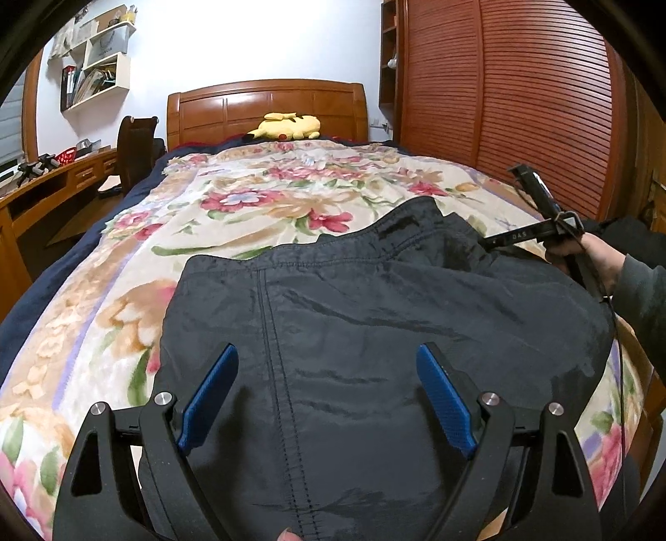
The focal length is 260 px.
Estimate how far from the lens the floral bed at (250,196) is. 592 mm
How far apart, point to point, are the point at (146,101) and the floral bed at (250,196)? 1565 mm
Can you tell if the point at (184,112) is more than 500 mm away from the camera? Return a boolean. true
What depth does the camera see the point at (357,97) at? 1546 mm
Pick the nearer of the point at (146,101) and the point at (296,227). the point at (296,227)
